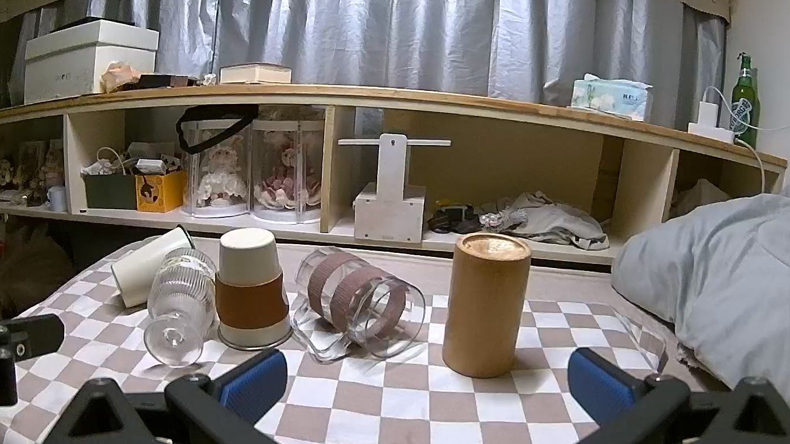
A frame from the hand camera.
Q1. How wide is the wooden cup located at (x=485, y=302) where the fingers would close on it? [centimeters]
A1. about 6.7cm

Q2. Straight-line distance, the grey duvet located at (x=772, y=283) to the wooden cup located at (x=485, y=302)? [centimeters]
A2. about 40.2cm

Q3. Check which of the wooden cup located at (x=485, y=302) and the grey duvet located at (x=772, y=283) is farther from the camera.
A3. the grey duvet

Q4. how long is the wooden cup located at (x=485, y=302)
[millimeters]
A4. about 134mm

